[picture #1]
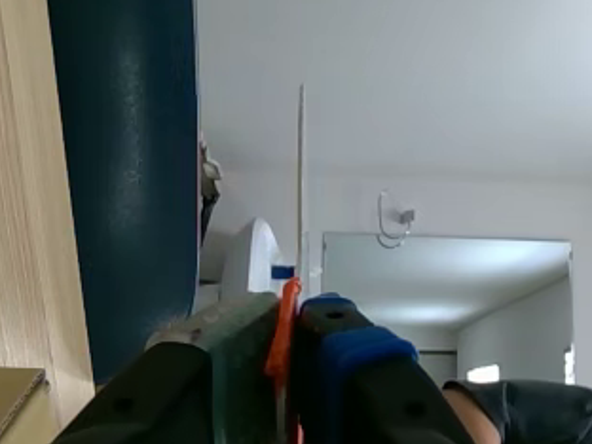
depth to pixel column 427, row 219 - 266 centimeters
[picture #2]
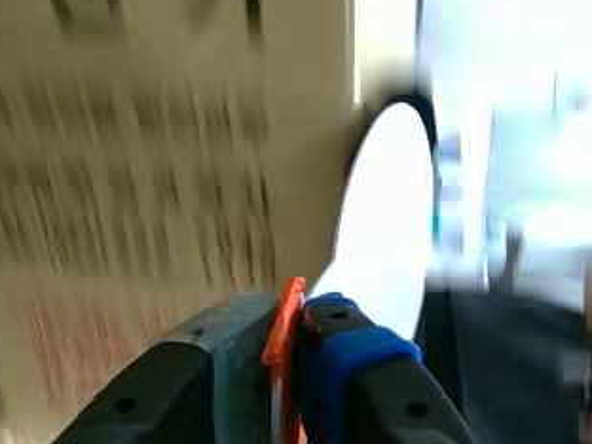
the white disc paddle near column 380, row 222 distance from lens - 16 centimeters
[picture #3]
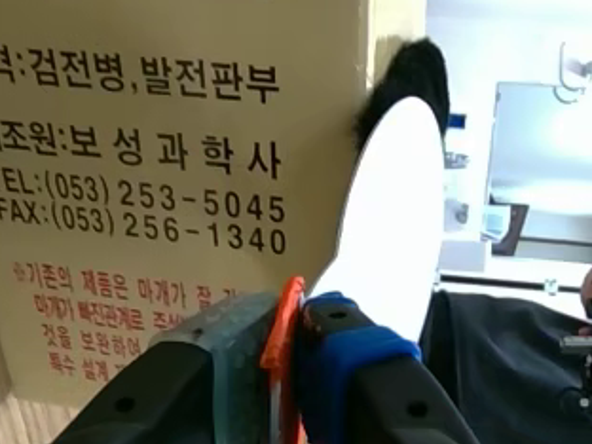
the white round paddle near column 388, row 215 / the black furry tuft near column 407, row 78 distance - 3 centimeters
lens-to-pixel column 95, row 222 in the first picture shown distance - 57 centimeters
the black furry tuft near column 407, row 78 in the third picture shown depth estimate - 17 centimeters
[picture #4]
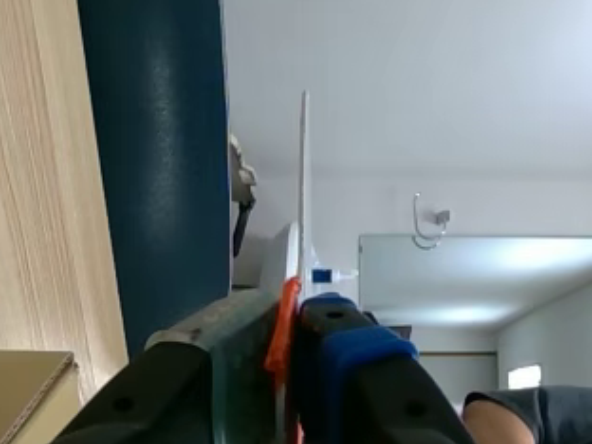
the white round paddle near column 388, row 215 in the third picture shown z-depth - 16 centimeters
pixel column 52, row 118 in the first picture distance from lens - 50 centimeters
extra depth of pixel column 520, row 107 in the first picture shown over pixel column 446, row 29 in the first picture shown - 35 centimeters
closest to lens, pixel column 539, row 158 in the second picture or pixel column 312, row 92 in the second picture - pixel column 312, row 92 in the second picture
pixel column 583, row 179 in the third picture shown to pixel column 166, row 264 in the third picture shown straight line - 290 centimeters
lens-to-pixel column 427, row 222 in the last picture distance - 266 centimeters
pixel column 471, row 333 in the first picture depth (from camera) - 322 centimeters
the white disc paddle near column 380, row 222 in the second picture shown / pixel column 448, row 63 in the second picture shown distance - 261 centimeters
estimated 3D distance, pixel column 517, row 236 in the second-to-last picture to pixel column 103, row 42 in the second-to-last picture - 270 centimeters
